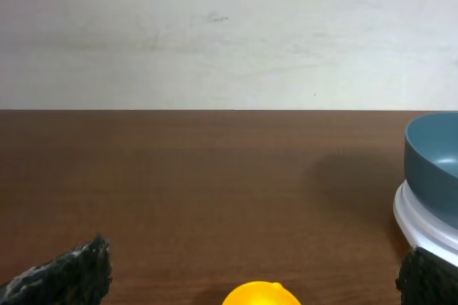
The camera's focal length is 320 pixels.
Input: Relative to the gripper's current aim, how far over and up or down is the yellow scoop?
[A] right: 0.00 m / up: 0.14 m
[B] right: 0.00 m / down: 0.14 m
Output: [B]
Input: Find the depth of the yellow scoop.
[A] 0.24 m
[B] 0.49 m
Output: [A]
